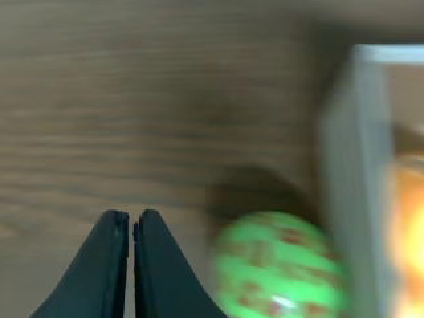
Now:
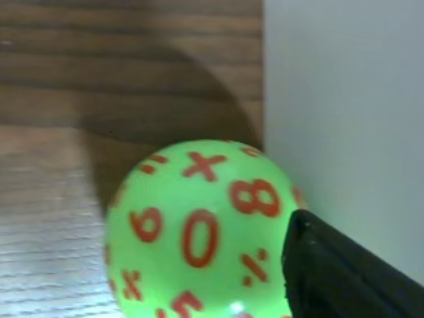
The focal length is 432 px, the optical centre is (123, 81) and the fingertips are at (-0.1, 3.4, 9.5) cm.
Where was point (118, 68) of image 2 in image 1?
[229, 175]
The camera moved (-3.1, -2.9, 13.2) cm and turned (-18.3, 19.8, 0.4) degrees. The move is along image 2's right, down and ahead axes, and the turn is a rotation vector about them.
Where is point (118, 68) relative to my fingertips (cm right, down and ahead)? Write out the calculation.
In image 1: (229, 175)
Lens distortion: small
With the camera's turn undone = (229, 175) rotated by (18.3, -19.8, -0.4) degrees = (76, 33)
Parallax in x = 76 - 118 = -42 px
Pixels from centre = 76 - 123 = -47 px
Depth = (focal length * move right - pixels from centre * move ahead) / parallax = (432 * (-3.1) - (-47) * 13.2) / (-42) = (-1339.2 - (-620.4)) / (-42) = -718.8 / (-42) = 17.1 cm
Right of the camera = (x - centre x) * depth / focal length = (118 - 123) * 17.1 / 432 = -0.2 cm
Down from the camera = (y - centre y) * depth / focal length = (68 - 81) * 17.1 / 432 = -0.5 cm
From the fingertips = (right, down, depth) - fingertips = (-0.2, -0.5, 17.1) - (-0.1, 3.4, 9.5) = (-0.1, -3.9, 7.6) cm
Between the fingers? no
